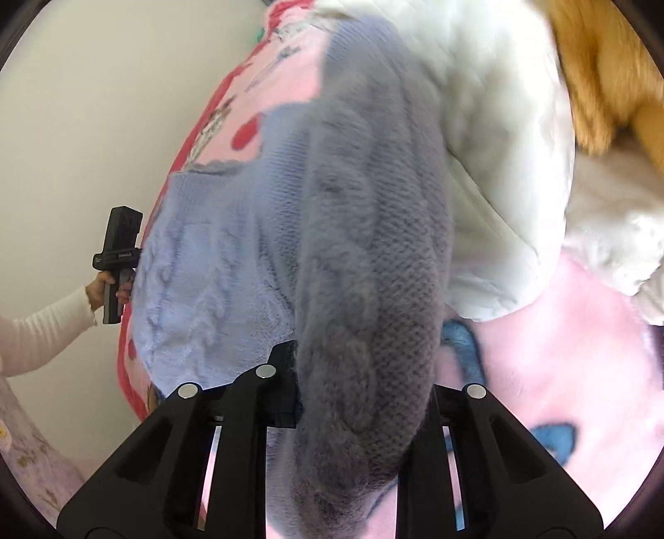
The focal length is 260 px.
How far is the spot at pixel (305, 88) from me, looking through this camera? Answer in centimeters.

I'd say 32.1 centimeters.

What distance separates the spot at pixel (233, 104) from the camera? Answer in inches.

Somewhere near 19.9 inches.

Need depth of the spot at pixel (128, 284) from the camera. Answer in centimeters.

34.2 centimeters from the camera.

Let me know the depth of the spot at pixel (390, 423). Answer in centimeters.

5.4 centimeters or so.

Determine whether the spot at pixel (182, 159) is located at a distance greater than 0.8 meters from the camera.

No

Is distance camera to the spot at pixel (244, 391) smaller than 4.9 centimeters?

No

